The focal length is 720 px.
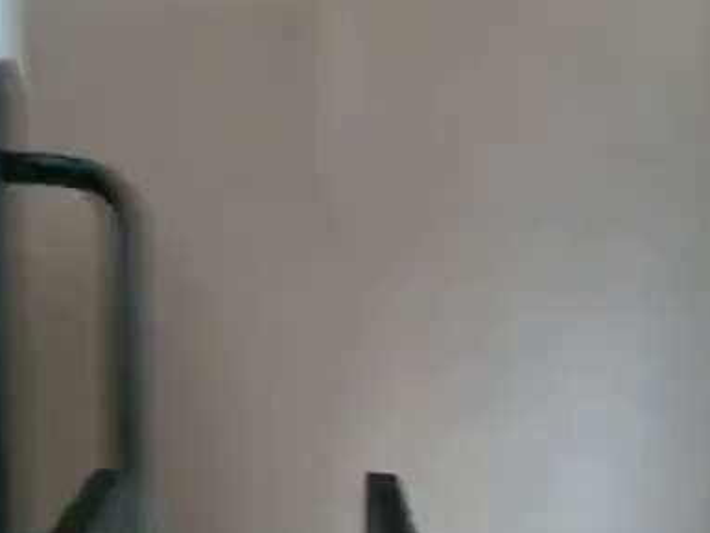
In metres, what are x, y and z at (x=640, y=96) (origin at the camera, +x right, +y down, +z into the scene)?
(0.131, -0.078, 0.343)

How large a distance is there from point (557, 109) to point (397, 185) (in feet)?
0.275

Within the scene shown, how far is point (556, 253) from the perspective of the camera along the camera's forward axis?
337 mm

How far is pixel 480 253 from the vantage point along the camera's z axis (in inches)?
12.90

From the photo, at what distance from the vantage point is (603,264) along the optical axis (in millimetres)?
344

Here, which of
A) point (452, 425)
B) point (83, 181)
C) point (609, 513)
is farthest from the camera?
point (609, 513)

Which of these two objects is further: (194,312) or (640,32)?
(640,32)

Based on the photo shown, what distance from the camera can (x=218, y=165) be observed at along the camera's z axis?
297 millimetres

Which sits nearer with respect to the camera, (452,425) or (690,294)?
(452,425)

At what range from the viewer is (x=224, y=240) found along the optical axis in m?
0.297

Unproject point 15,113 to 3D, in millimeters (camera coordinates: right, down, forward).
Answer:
(-134, -61, 271)

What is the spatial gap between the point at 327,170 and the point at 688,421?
0.216m

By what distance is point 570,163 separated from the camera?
337mm

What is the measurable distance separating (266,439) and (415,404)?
6.9 centimetres

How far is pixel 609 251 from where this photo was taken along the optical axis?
1.128 feet

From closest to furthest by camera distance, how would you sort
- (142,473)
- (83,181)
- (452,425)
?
(83,181)
(142,473)
(452,425)

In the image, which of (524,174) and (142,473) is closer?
(142,473)

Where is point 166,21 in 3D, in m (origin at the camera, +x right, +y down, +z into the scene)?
(-0.078, -0.101, 0.289)

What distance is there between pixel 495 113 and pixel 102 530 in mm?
258

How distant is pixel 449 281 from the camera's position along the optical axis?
0.325m

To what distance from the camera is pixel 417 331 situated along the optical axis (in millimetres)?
322

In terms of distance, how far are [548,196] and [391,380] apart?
110 mm

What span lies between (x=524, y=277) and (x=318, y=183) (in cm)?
10.4
